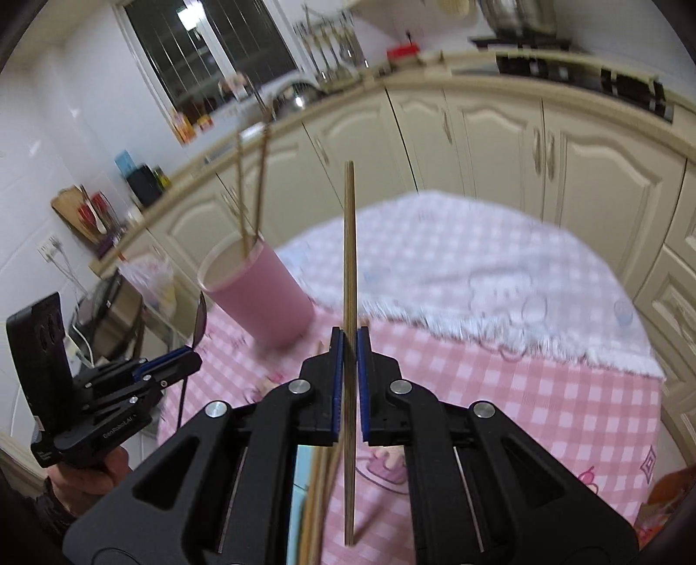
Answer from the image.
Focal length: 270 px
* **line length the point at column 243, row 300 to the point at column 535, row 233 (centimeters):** 31.7
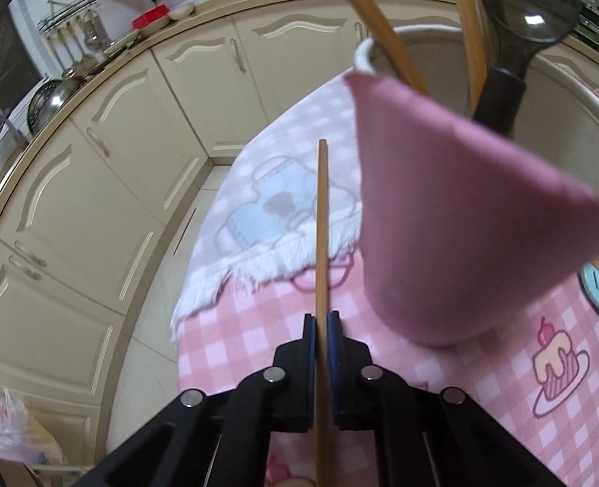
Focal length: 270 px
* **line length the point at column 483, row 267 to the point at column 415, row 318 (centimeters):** 4.8
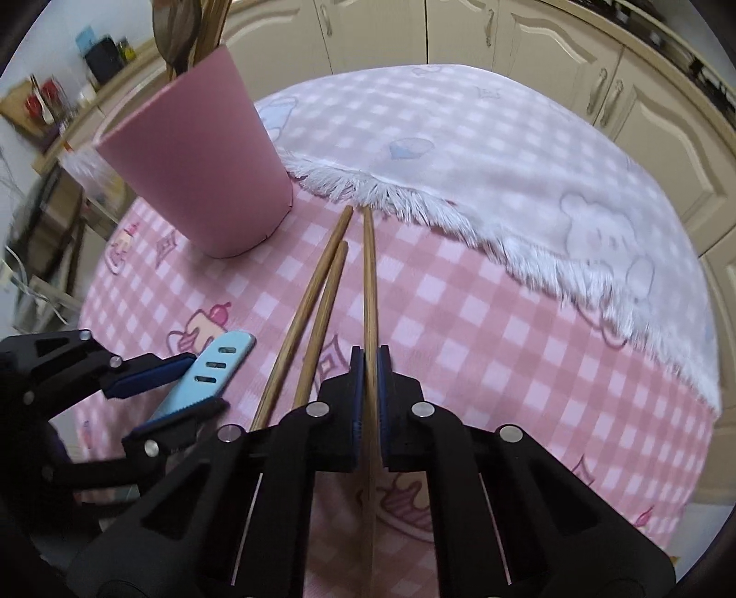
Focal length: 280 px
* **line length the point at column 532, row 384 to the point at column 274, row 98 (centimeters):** 31.8
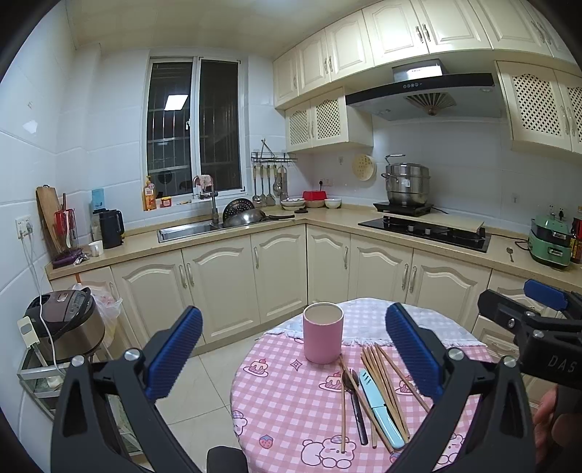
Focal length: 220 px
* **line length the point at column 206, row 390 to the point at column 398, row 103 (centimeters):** 202.9
